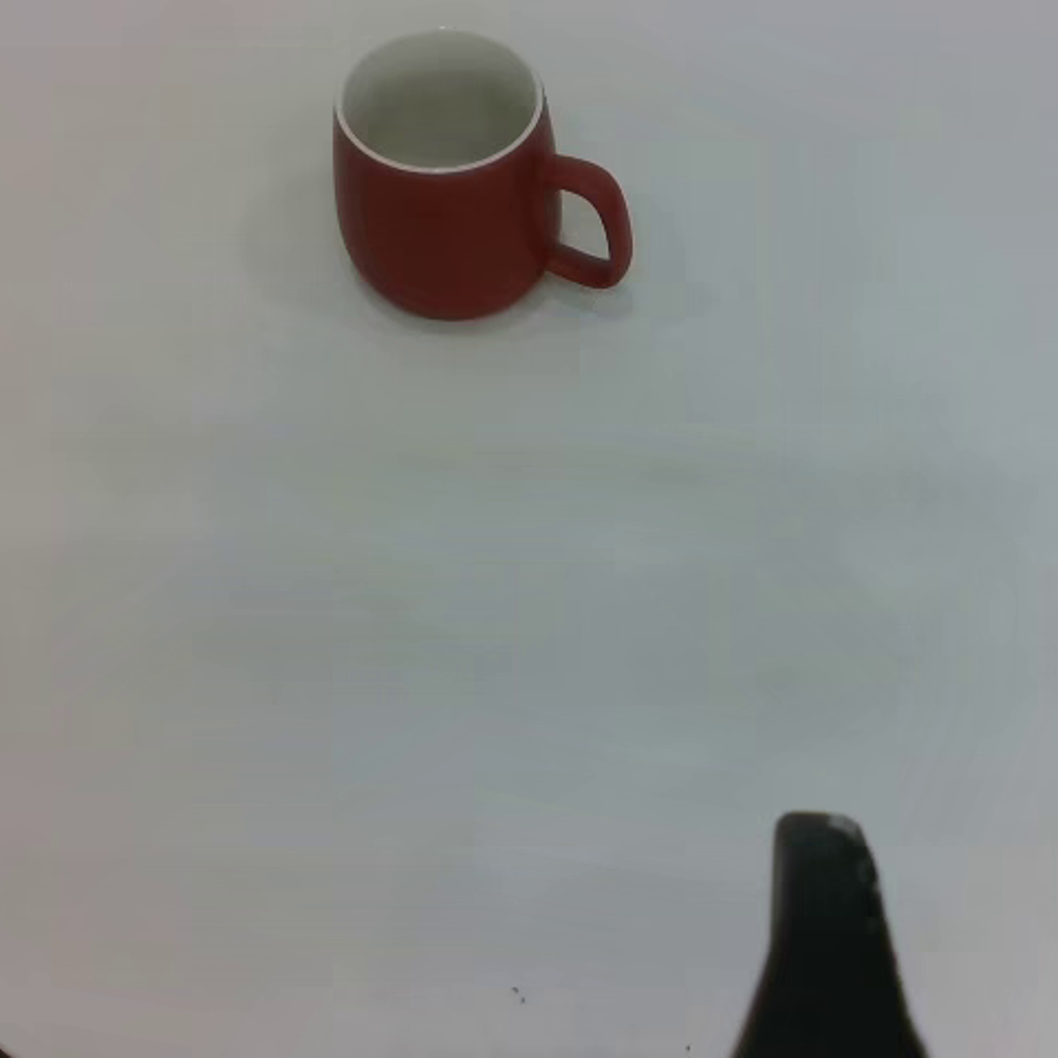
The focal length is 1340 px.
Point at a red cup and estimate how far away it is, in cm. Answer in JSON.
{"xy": [448, 177], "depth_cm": 50.8}
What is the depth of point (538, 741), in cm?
49.6
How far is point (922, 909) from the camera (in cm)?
47.0
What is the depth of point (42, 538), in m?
0.530
